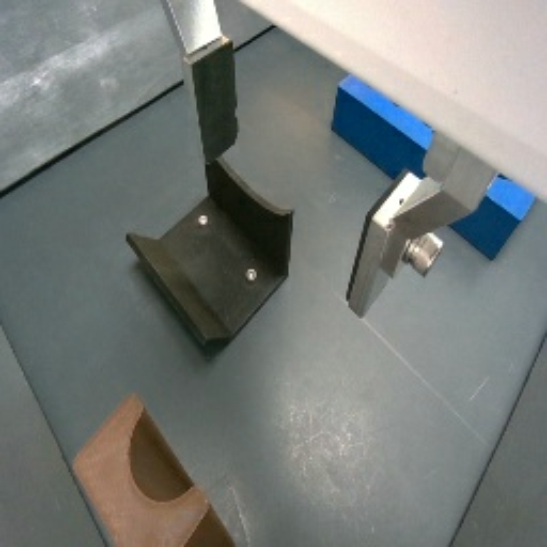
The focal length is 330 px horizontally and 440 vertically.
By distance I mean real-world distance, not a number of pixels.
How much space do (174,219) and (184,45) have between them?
267mm

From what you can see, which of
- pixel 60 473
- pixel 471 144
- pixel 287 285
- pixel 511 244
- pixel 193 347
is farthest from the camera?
pixel 511 244

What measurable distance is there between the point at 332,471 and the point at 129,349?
196 millimetres

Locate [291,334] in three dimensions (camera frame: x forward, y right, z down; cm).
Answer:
(31.7, 2.3, 4.3)

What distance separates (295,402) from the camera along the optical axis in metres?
0.29

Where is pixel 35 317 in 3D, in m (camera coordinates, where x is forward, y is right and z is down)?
(0.320, -0.225, 0.032)

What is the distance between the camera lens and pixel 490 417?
28.5cm

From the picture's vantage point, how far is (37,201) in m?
0.39

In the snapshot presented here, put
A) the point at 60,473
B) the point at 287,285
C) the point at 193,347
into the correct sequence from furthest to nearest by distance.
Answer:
the point at 287,285, the point at 193,347, the point at 60,473

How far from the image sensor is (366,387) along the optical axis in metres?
0.29

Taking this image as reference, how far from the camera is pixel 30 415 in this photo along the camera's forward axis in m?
0.26

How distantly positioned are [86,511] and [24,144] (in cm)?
33.2

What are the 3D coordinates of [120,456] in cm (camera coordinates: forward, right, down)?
(12.6, -5.6, 5.2)

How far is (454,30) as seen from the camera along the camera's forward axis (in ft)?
0.21

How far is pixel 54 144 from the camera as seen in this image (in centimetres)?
40.9

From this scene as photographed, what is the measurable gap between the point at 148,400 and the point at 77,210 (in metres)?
0.20

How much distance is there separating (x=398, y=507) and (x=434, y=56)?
26.0cm

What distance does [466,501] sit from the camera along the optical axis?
0.26m

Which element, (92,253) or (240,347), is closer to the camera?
(240,347)

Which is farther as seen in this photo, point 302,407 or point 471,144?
point 302,407

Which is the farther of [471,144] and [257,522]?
[257,522]

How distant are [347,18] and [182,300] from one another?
242 mm

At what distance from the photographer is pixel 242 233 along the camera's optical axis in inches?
14.12
